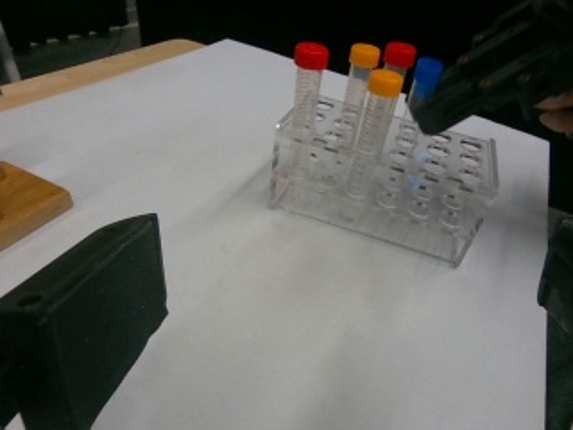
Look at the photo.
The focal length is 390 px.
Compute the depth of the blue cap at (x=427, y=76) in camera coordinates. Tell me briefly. Roughly 24.3 centimeters from the viewpoint.
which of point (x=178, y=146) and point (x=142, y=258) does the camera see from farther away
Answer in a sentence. Point (x=178, y=146) is the farther one.
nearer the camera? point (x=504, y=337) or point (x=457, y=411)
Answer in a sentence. The closer one is point (x=457, y=411).
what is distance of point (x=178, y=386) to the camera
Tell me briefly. About 20.1 centimeters from the camera.
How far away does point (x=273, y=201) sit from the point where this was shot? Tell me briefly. About 31.3 centimeters.
